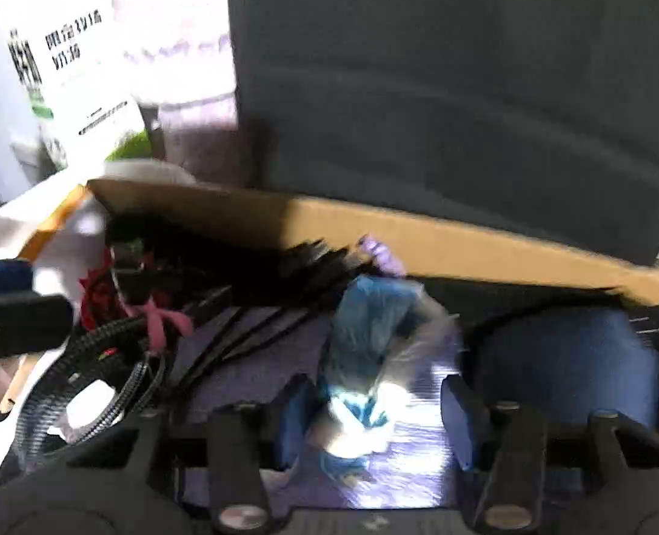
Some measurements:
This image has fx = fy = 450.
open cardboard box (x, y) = (438, 245)
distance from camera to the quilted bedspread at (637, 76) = Not found
